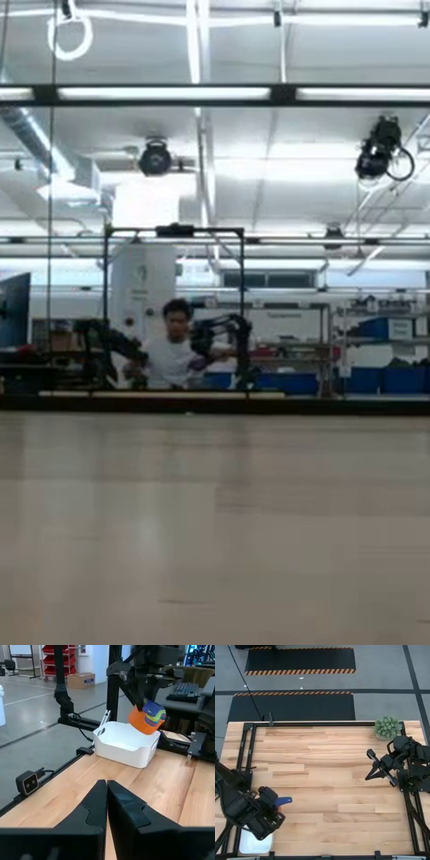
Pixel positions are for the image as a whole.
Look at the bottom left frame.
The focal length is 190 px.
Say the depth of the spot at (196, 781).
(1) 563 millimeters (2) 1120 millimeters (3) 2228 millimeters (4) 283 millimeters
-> 1
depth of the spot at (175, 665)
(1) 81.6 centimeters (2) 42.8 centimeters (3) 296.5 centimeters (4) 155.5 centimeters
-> 2
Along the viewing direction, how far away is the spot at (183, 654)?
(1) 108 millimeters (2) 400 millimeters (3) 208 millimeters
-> 2
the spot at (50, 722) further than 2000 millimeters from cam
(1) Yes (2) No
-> 1
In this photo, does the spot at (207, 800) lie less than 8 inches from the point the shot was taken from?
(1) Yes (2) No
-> 2
